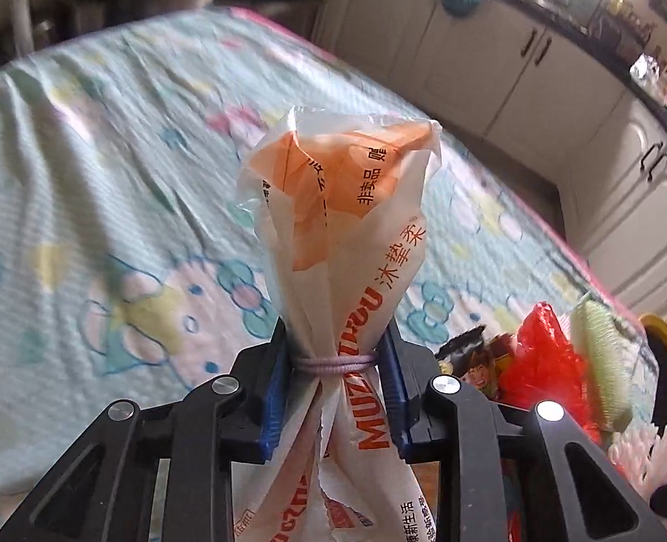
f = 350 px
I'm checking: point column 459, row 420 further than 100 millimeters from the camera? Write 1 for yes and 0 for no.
0
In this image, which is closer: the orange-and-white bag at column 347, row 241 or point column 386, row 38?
The orange-and-white bag at column 347, row 241 is closer.
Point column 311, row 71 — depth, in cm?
The camera is 34.8 centimeters from point column 311, row 71.
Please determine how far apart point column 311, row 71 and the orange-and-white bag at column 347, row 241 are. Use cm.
Close to 33.5 centimeters.
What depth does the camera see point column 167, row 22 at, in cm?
It's 35.8 centimeters away.
